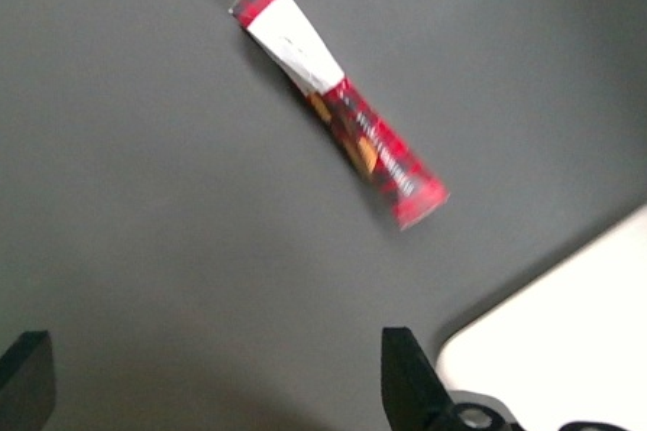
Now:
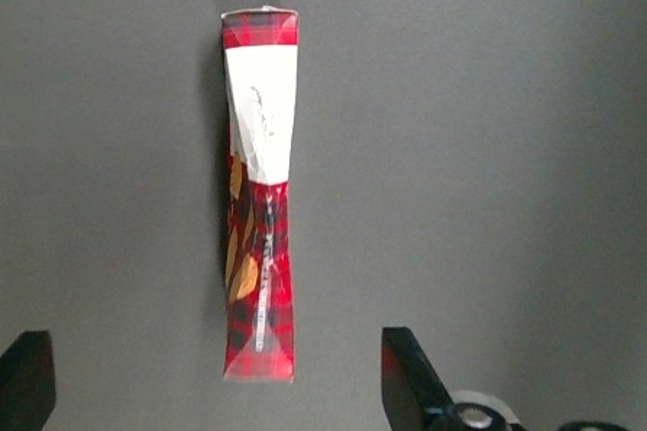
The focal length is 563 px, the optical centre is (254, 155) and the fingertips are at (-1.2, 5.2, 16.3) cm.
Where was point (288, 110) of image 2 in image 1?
[311, 32]
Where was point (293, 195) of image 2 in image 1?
[360, 86]
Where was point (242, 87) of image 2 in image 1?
[274, 42]
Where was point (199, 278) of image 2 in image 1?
[344, 184]
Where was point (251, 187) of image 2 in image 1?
[328, 99]
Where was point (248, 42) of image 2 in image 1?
[256, 13]
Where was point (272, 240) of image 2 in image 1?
[363, 117]
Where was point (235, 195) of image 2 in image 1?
[328, 118]
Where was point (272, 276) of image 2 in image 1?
[382, 139]
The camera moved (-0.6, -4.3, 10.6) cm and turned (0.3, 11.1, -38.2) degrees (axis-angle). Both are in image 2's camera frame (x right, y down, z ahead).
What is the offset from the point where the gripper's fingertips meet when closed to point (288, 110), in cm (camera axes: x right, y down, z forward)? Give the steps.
In image 1: (311, 32)
Lens distortion: small
Without the rotation = (311, 32) rotated by (-0.3, -11.1, 38.2) degrees = (272, 62)
Disparity in y = 62 − 110 = -48 px
Pixels from centre = 62 − 155 = -93 px
Depth = (focal length × move down − pixels from centre × move ahead) / disparity = (563 × (-4.3) − (-93) × 10.6) / (-48) = (-2420.9 − (-985.8)) / (-48) = -1435.1 / (-48) = 29.9 cm
Right of the camera = (x − centre x) × depth / focal length = (288 − 254) × 29.9 / 563 = 1.8 cm
Down from the camera = (y − centre y) × depth / focal length = (110 − 155) × 29.9 / 563 = -2.4 cm
Offset = (right, down, depth) − fingertips = (1.8, -2.4, 29.9) − (-1.2, 5.2, 16.3) = (3.0, -7.6, 13.6) cm
Between the fingers? no
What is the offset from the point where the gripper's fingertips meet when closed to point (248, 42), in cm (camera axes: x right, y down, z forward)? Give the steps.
In image 1: (256, 13)
Lens distortion: small
Without the rotation = (256, 13) rotated by (-0.3, -11.1, 38.2) degrees = (241, 12)
Disparity in y = 12 − 42 = -30 px
Pixels from centre = 12 − 155 = -143 px
Depth = (focal length × move down − pixels from centre × move ahead) / disparity = (563 × (-4.3) − (-143) × 10.6) / (-30) = (-2420.9 − (-1515.8)) / (-30) = -905.1 / (-30) = 30.2 cm
Right of the camera = (x − centre x) × depth / focal length = (248 − 254) × 30.2 / 563 = -0.3 cm
Down from the camera = (y − centre y) × depth / focal length = (42 − 155) × 30.2 / 563 = -6.1 cm
Offset = (right, down, depth) − fingertips = (-0.3, -6.1, 30.2) − (-1.2, 5.2, 16.3) = (0.9, -11.3, 13.9) cm
Between the fingers? no
